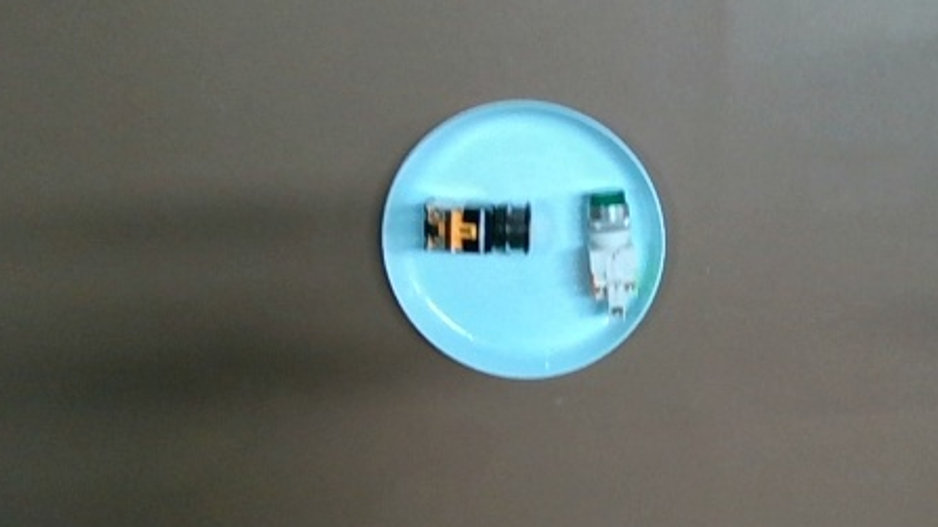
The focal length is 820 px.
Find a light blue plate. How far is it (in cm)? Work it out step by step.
Location: (515, 315)
Endpoints: (382, 239), (664, 239)
Apparent span = 664 - 382 = 282 px
Physical span ≈ 18.7 cm
Depth = focal length * physical span / apparent span = 820 * 18.7 / 282 = 54.4 cm
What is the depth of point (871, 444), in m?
0.599
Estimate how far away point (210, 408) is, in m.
0.587
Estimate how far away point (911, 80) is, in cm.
52.3
